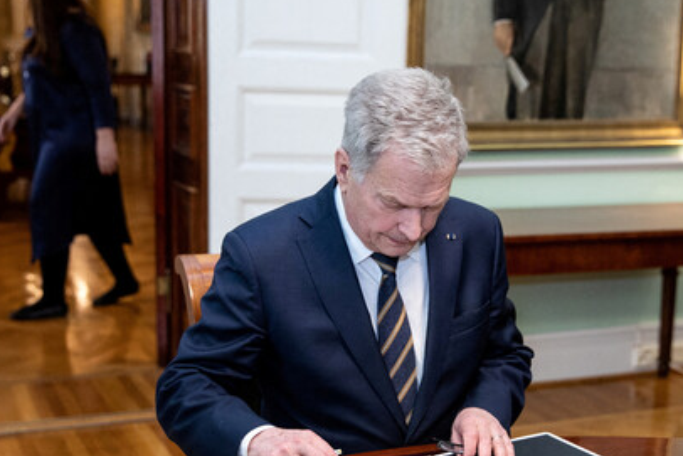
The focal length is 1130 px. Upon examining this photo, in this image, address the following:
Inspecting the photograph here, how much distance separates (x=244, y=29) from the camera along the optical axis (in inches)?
160

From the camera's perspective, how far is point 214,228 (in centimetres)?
416

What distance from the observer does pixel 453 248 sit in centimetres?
197

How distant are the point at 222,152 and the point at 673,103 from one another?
209cm

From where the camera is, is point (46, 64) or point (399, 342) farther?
point (46, 64)

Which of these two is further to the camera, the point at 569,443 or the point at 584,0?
the point at 584,0

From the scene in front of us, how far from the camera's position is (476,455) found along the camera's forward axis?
64.1 inches

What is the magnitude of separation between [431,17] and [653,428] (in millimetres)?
1836

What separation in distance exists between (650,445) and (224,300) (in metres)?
0.72

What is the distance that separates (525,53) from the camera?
4.66m

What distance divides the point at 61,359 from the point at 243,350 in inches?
134

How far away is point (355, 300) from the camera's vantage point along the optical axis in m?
1.83

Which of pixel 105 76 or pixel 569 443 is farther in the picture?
pixel 105 76

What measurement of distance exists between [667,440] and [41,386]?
334 centimetres

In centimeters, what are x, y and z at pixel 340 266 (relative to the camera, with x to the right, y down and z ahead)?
(0, 6, 185)

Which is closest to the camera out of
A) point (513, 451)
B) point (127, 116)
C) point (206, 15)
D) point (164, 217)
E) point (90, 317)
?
point (513, 451)

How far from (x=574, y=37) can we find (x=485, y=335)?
9.88ft

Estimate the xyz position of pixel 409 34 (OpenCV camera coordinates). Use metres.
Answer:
(0.27, -0.76, 4.46)

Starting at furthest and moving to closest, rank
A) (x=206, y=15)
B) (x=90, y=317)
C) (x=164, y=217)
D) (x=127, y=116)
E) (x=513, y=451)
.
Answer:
(x=127, y=116) → (x=90, y=317) → (x=164, y=217) → (x=206, y=15) → (x=513, y=451)

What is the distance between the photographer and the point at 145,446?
3.95 m

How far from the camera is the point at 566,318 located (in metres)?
4.94

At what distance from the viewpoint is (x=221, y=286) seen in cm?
186

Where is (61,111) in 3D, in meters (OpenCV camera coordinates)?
(-1.33, -0.55, 5.54)
